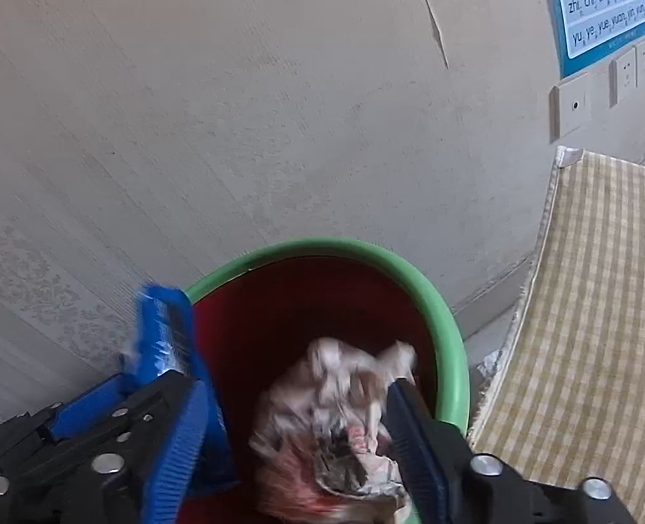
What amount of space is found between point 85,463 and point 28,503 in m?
0.018

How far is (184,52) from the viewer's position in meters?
0.270

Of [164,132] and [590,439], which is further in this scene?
[164,132]

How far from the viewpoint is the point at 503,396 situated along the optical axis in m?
0.193

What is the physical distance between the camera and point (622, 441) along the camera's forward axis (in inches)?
5.88

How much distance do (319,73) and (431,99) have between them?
13.2 centimetres

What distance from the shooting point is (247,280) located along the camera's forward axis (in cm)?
31.5

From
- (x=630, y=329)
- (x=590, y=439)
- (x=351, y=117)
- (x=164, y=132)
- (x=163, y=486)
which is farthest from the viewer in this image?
(x=351, y=117)

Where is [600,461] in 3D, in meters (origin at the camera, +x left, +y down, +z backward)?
(-0.145, 0.097, -0.149)

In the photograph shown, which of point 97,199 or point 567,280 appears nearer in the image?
point 567,280

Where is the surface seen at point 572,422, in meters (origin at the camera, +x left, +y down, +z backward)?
(-0.134, 0.081, -0.169)

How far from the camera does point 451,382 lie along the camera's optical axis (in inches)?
7.04

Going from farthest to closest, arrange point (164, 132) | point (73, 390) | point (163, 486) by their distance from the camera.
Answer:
point (73, 390)
point (164, 132)
point (163, 486)

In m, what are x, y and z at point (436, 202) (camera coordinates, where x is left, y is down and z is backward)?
(-0.139, -0.074, -0.475)

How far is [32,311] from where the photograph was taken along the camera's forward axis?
0.338 metres

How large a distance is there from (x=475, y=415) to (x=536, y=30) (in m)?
0.447

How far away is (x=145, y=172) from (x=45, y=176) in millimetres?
91

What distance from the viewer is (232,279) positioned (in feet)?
1.024

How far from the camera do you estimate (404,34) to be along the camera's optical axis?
1.084 ft

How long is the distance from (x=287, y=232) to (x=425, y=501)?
1.169 ft

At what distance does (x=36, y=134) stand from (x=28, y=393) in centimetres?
34.2

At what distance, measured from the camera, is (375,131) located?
1.261 feet
